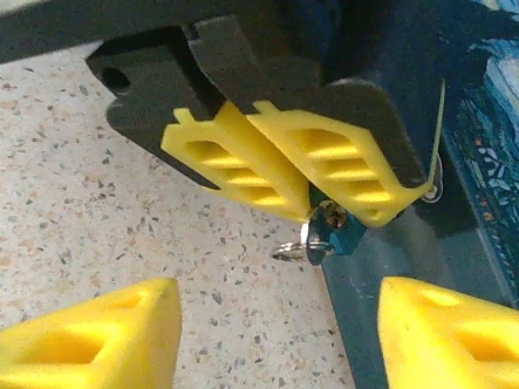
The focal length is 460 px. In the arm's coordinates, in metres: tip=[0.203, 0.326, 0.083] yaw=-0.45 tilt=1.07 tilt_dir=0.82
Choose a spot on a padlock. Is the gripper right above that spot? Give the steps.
Padlock: pixel (328, 222)
Where the gripper would land: (169, 337)
Offset right in the image ≈ 0.016 m
Offset up in the image ≈ 0.020 m
Image right, in the arm's axes = (cos(yaw), sin(yaw)) = (cos(-0.45), sin(-0.45)) = (0.900, -0.435)
Image up, in the arm's axes = (-sin(yaw), cos(yaw)) = (0.435, 0.900)
Move = offset right · image right + offset up · image up = 0.016 · (0.900, -0.435) + 0.020 · (0.435, 0.900) = (0.023, 0.011) m
Goal = tip + move = (0.203, 0.326) + (0.023, 0.011) = (0.226, 0.337) m
Length of the move = √(0.023² + 0.011²) = 0.025 m
Lined up (within 0.02 m)? 0.025 ≥ 0.02, so no
